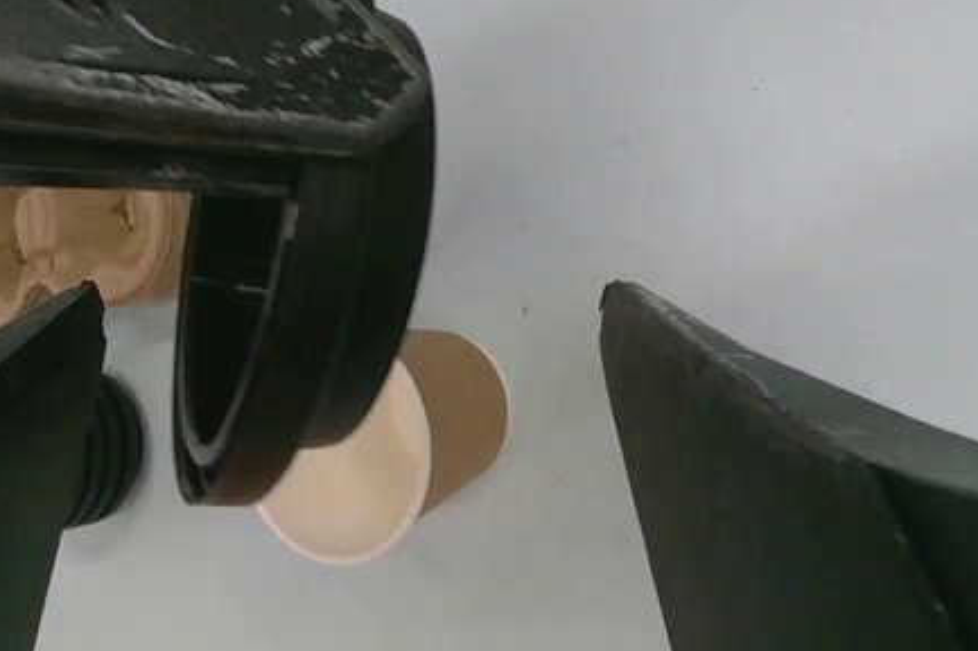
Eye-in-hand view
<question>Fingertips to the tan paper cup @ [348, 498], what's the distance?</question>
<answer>222 millimetres</answer>
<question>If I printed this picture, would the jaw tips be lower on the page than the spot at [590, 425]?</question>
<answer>no</answer>
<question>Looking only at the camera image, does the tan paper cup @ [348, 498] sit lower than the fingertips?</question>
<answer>yes</answer>
